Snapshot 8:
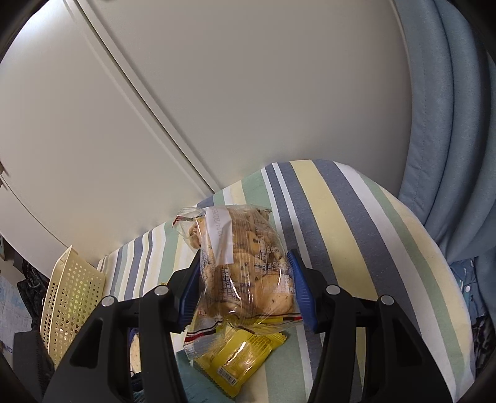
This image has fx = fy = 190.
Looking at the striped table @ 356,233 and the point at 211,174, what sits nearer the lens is the striped table @ 356,233.
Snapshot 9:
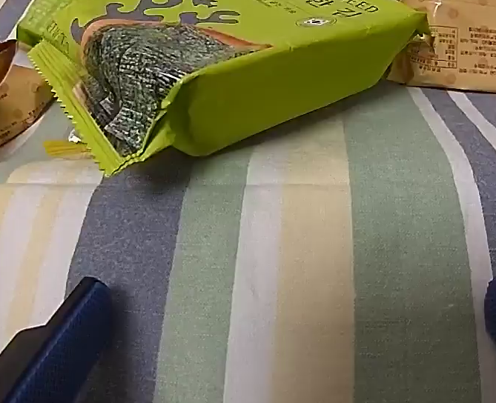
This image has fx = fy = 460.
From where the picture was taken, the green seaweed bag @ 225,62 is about 0.12 m away.
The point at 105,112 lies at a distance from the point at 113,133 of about 0.01 m.
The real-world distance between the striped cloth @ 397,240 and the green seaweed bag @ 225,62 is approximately 0.07 m.
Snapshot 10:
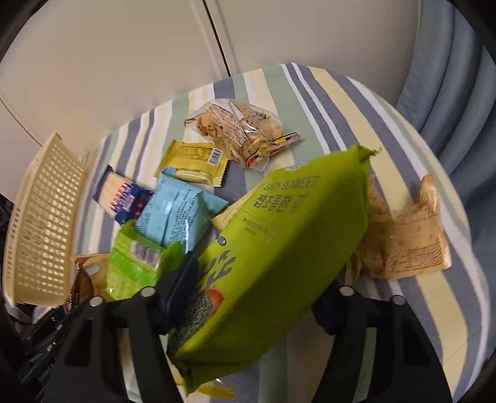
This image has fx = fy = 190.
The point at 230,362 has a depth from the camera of 0.06 m.
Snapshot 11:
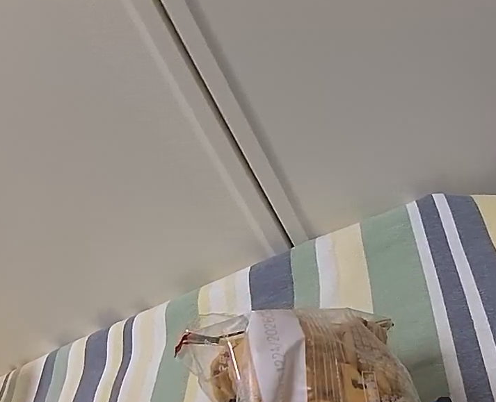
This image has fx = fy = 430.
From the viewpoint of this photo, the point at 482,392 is 0.15 m away.
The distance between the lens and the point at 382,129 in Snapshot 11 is 0.25 m.
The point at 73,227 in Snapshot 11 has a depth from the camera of 0.30 m.
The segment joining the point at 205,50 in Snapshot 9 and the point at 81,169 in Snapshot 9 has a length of 0.06 m.
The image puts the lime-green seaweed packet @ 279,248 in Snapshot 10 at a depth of 0.06 m.
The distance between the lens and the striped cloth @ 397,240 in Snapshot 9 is 0.12 m.
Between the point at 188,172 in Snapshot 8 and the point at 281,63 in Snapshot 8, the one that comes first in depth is the point at 281,63 in Snapshot 8.
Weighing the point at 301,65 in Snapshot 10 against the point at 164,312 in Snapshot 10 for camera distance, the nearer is the point at 164,312 in Snapshot 10.
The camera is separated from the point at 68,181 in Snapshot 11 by 0.28 m.
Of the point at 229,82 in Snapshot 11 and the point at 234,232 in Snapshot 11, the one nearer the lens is the point at 229,82 in Snapshot 11.
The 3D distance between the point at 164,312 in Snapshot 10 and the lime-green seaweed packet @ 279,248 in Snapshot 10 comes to 0.05 m.
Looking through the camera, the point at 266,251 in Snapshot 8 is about 0.10 m away.
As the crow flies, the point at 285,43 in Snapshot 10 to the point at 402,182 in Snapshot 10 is 0.26 m.
